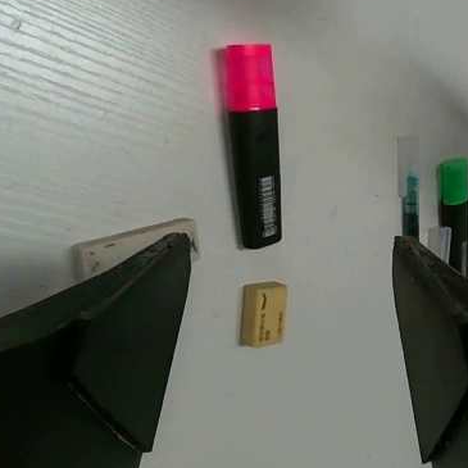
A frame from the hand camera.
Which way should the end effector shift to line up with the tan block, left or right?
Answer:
left
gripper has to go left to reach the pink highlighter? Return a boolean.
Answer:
True
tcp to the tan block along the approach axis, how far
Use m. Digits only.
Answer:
0.039
